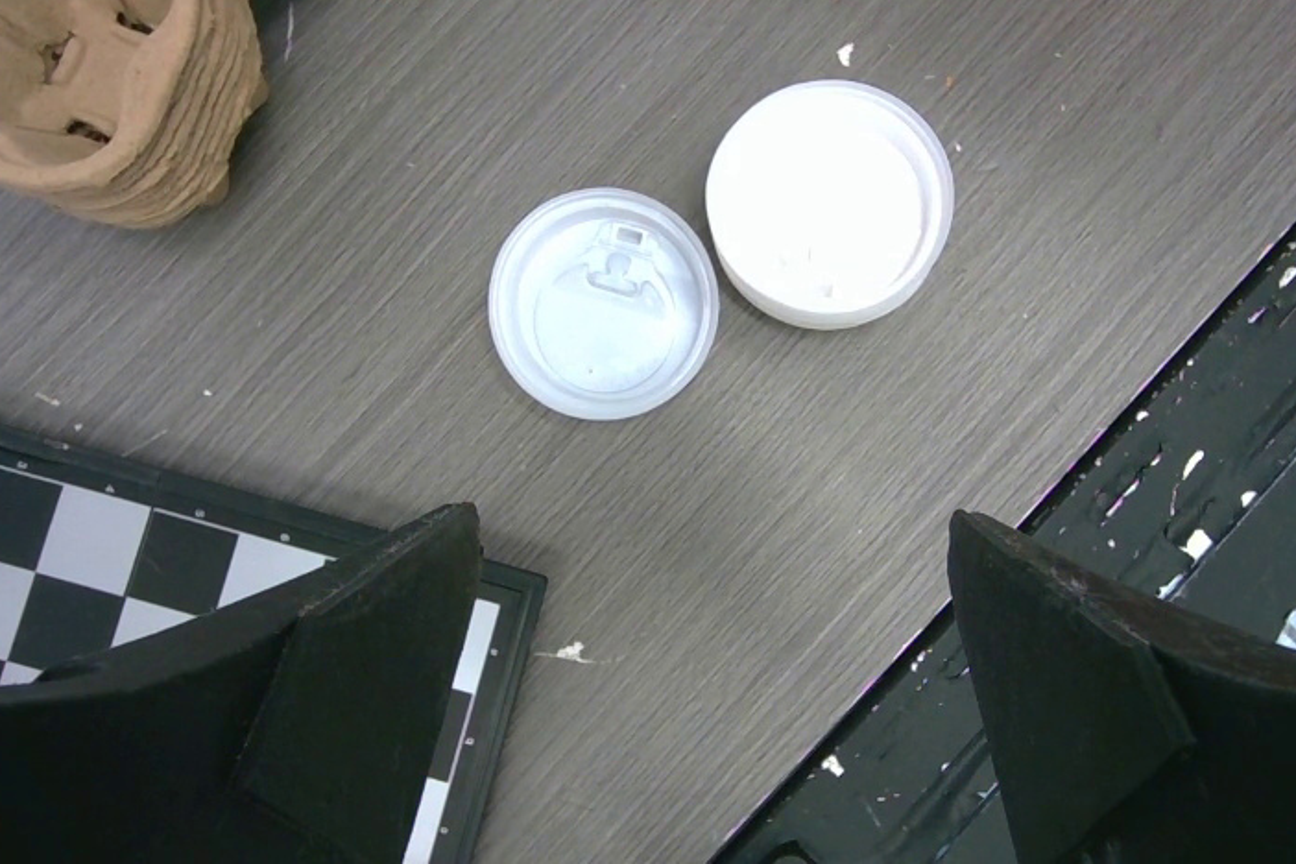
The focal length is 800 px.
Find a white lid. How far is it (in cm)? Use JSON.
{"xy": [602, 301], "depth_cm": 32.8}
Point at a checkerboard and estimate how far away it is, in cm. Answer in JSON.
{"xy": [82, 567], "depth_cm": 30.9}
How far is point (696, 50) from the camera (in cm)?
34.3
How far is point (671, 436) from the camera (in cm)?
33.5
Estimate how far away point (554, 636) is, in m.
0.33
